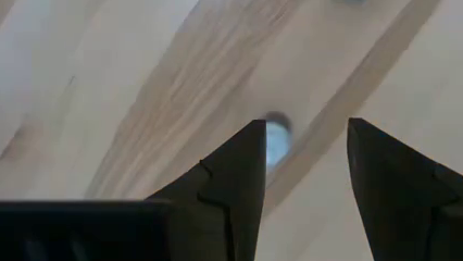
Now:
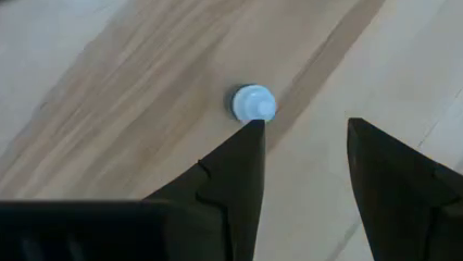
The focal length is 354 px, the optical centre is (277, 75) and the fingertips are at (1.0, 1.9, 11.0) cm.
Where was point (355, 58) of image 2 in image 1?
[398, 78]
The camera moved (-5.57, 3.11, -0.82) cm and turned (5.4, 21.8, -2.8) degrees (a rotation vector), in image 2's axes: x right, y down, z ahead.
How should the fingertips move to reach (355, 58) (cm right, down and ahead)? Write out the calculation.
Same point in image 1: (398, 78)
Lens distortion: small
Corrected for the turn = (398, 78) rotated by (-5.4, -21.8, 2.8) degrees = (258, 113)
Shift in x = 258 - 355 = -97 px
Pixels from centre = 258 - 277 = -19 px
Depth = (focal length * move right - pixels from centre * move ahead) / shift = (354 * (-5.57) - (-19) * (-0.82)) / (-97) = (-1971.78 - 15.58) / (-97) = -1987.36 / (-97) = 20.5 cm
Right of the camera = (x - centre x) * depth / focal length = (355 - 277) * 20.5 / 354 = 4.5 cm
Down from the camera = (y - centre y) * depth / focal length = (58 - 75) * 20.5 / 354 = -1.0 cm
Offset = (right, down, depth) - fingertips = (4.5, -1.0, 20.5) - (1.0, 1.9, 11.0) = (3.5, -2.9, 9.5) cm
If I closed now, would that point be between the fingertips? no
